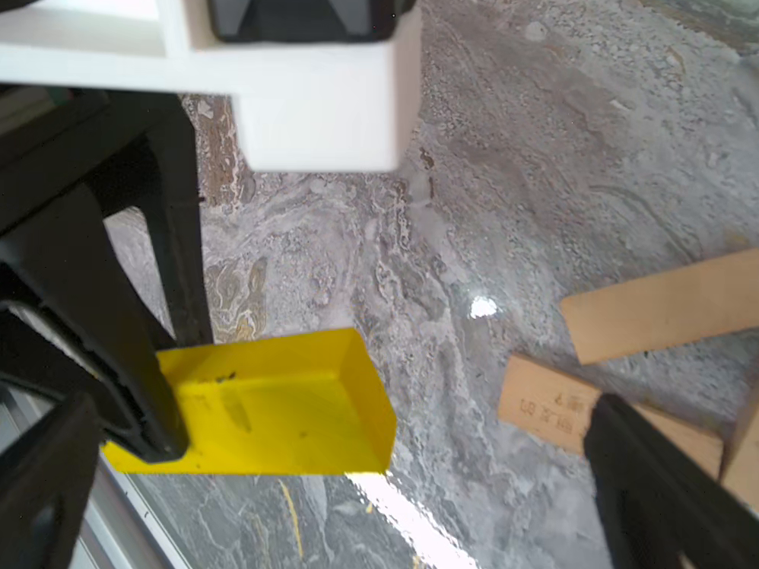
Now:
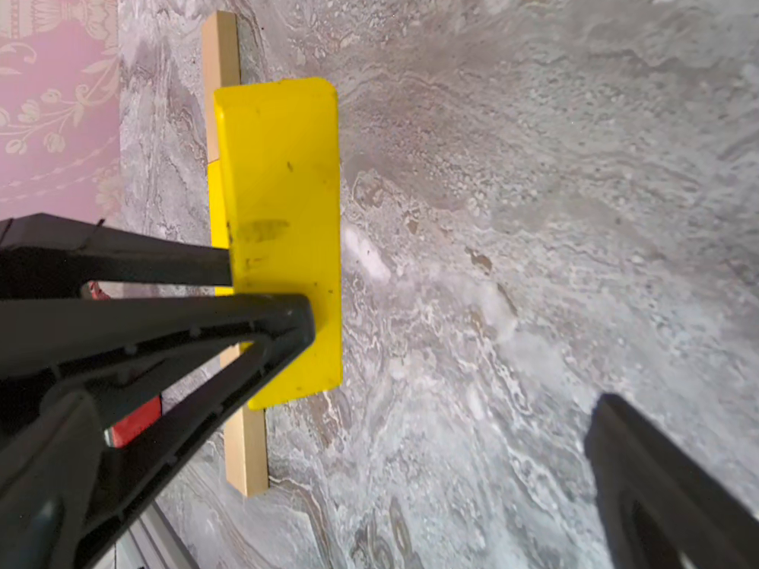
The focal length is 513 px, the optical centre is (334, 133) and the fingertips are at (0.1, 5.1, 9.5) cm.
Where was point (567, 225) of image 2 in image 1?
[493, 171]
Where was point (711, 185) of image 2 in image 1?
[577, 195]
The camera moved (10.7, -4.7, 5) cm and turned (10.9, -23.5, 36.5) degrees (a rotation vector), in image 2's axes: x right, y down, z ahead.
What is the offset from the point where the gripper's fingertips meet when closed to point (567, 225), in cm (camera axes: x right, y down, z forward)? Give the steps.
In image 1: (493, 171)
Lens distortion: small
Without the rotation = (493, 171) rotated by (-10.9, 23.5, -36.5) degrees = (787, 78)
Shift in x = 787 - 567 = 220 px
Pixels from centre = 787 - 334 = 453 px
Depth = (focal length × move right - pixels from centre × move ahead) / shift = (513 × 10.7 - 453 × 5) / 220 = (5489.1 - 2265) / 220 = 3224.1 / 220 = 14.7 cm
Right of the camera = (x - centre x) × depth / focal length = (567 - 334) × 14.7 / 513 = 6.7 cm
Down from the camera = (y - centre y) × depth / focal length = (225 - 133) × 14.7 / 513 = 2.6 cm
Offset = (right, down, depth) - fingertips = (6.7, 2.6, 14.7) - (0.1, 5.1, 9.5) = (6.6, -2.5, 5.2) cm
Between the fingers? no
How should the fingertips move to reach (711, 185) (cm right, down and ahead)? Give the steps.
In image 1: (577, 195)
Lens distortion: small
Without the rotation = (577, 195) rotated by (-10.9, 23.5, -36.5) degrees = (931, 28)
Shift in x = 931 - 711 = 220 px
Pixels from centre = 931 - 334 = 597 px
Depth = (focal length × move right - pixels from centre × move ahead) / shift = (513 × 10.7 - 597 × 5) / 220 = (5489.1 - 2985) / 220 = 2504.1 / 220 = 11.4 cm
Right of the camera = (x - centre x) × depth / focal length = (711 - 334) × 11.4 / 513 = 8.4 cm
Down from the camera = (y - centre y) × depth / focal length = (185 - 133) × 11.4 / 513 = 1.2 cm
Offset = (right, down, depth) - fingertips = (8.4, 1.2, 11.4) - (0.1, 5.1, 9.5) = (8.3, -3.9, 1.9) cm
Between the fingers? no
